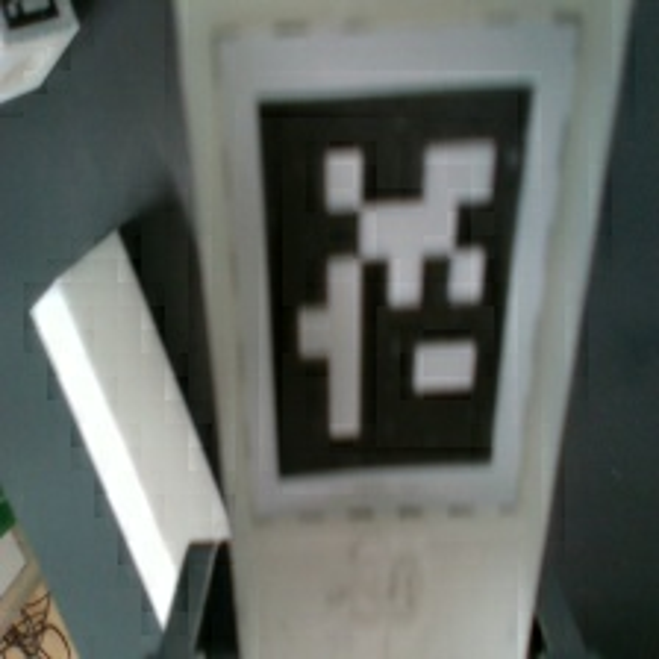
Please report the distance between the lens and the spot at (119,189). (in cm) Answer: 18.5 cm, roughly.
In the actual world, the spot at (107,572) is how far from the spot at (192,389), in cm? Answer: The distance is about 11.0 cm.
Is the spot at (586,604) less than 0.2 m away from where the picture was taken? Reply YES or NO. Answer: YES
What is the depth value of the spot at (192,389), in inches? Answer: Depth: 7.8 in.
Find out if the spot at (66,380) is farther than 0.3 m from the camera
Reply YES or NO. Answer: NO
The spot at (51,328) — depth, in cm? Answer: The spot at (51,328) sits about 17.2 cm away.
